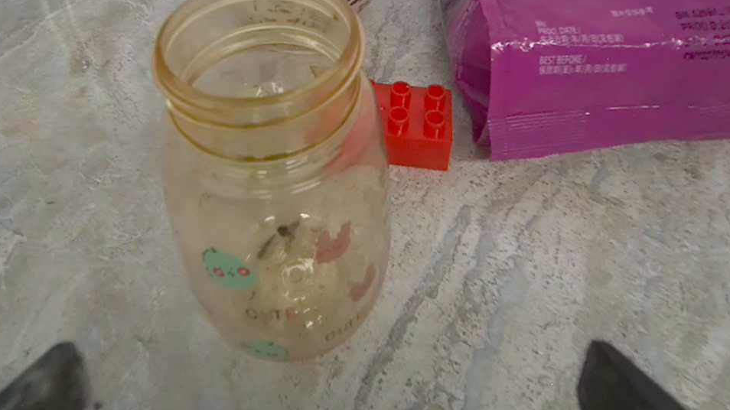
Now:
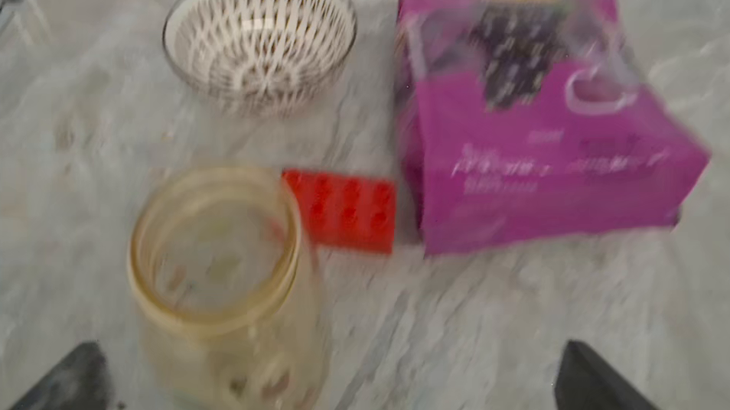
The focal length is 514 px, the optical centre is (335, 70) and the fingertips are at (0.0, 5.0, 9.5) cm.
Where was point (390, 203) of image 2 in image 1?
[446, 107]
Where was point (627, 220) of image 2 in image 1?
out of view
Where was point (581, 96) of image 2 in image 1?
out of view
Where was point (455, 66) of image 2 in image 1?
out of view
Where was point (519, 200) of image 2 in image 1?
[604, 82]
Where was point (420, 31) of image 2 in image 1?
out of view
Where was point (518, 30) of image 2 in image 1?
out of view
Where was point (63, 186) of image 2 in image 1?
[77, 107]
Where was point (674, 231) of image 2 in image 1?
out of view
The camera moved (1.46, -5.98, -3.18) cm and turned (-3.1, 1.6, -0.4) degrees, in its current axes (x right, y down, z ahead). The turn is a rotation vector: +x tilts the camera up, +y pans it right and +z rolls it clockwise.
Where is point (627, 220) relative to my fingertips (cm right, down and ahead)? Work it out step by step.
Same point in image 1: out of view, so can't triangulate
Estimated depth: about 26.5 cm
Right of the camera: about 15.1 cm
Down from the camera: about 7.2 cm
From the fingertips = (right, down, depth) - fingertips = (15.1, 7.2, 26.5) - (0.0, 5.0, 9.5) = (15.1, 2.2, 17.0) cm
Between the fingers? no
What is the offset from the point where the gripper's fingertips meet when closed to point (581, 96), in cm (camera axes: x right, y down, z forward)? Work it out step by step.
Same point in image 1: out of view, so can't triangulate
Estimated depth: about 24.1 cm
Right of the camera = (x - centre x) * depth / focal length = (581 - 335) * 24.1 / 514 = 11.5 cm
Down from the camera = (y - centre y) * depth / focal length = (96 - 70) * 24.1 / 514 = 1.2 cm
From the fingertips = (right, down, depth) - fingertips = (11.5, 1.2, 24.1) - (0.0, 5.0, 9.5) = (11.5, -3.8, 14.6) cm
Between the fingers? no
